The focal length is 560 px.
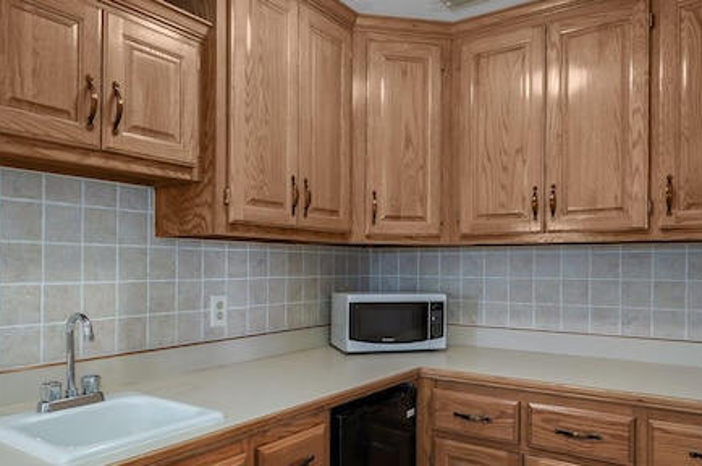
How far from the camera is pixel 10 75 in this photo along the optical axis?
1.28 meters

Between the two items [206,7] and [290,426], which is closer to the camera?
[290,426]

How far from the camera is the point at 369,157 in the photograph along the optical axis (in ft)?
7.56

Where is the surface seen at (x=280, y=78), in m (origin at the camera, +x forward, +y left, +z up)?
(1.95, 0.24, 0.53)

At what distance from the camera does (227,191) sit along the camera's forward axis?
1733 mm

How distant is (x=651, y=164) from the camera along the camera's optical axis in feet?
6.42

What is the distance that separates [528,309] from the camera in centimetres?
251

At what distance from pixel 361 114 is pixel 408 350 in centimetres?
102

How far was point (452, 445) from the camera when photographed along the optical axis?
1.99m

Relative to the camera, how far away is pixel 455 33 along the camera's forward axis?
7.80 feet

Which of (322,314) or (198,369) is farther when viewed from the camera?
(322,314)

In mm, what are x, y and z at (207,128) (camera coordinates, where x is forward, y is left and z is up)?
(1746, 444, 321)

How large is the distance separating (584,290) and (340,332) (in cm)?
107

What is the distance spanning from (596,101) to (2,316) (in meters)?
2.04

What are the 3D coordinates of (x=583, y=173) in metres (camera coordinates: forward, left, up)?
(2.07, -0.85, 0.21)

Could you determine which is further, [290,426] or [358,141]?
[358,141]

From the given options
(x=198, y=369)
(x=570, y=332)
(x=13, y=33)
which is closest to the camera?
(x=13, y=33)

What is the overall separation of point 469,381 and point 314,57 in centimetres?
132

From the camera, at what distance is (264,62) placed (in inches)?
74.4

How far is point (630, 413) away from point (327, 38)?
1.69 metres

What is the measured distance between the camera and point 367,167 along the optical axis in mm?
2300

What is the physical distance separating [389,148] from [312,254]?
62 cm

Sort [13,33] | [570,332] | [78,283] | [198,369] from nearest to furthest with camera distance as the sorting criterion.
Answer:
[13,33]
[78,283]
[198,369]
[570,332]
